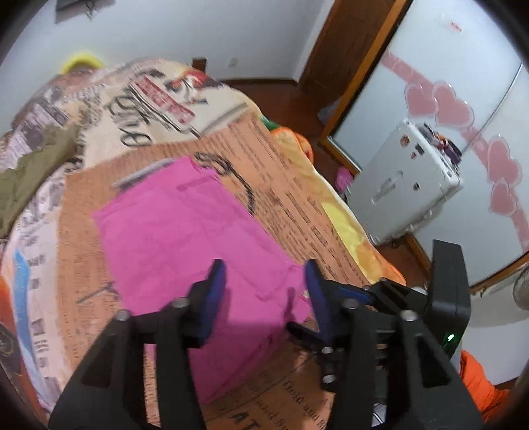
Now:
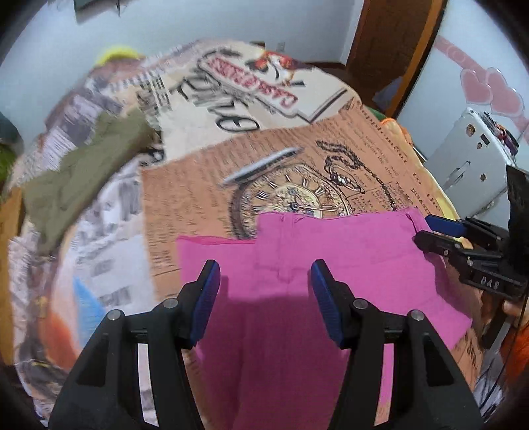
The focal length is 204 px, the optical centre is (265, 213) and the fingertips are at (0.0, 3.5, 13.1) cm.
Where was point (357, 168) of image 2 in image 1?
[225, 175]
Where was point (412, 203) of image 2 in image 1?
[282, 206]
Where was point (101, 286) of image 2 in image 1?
[29, 253]
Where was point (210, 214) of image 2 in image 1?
[98, 208]
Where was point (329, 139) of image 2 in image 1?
[209, 150]
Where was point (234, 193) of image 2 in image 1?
[118, 193]
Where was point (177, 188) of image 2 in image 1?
[84, 189]
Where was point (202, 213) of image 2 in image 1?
[94, 207]
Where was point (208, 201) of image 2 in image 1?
[101, 198]
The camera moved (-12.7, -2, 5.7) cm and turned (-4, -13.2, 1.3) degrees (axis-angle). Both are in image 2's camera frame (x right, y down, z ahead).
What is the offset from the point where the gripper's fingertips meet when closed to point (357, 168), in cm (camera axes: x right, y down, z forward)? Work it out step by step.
In image 1: (225, 175)
Lens distortion: too large to triangulate
Depth by eye: about 27.4 cm
Right of the camera: about 13.5 cm
Down from the camera: about -6.5 cm
From the fingertips = (right, down, depth) - fingertips = (13.5, -6.5, 27.4) - (0.0, 3.5, 13.1) = (13.5, -10.0, 14.3) cm
Between the fingers? no
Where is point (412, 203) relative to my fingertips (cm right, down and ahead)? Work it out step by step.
In image 1: (282, 206)
Lens distortion: too large to triangulate
Depth by eye: about 25.5 cm
Right of the camera: about 22.7 cm
Down from the camera: about -1.5 cm
From the fingertips = (right, down, depth) - fingertips = (22.7, -1.5, 25.5) - (0.0, 3.5, 13.1) = (22.7, -5.0, 12.4) cm
Between the fingers? no
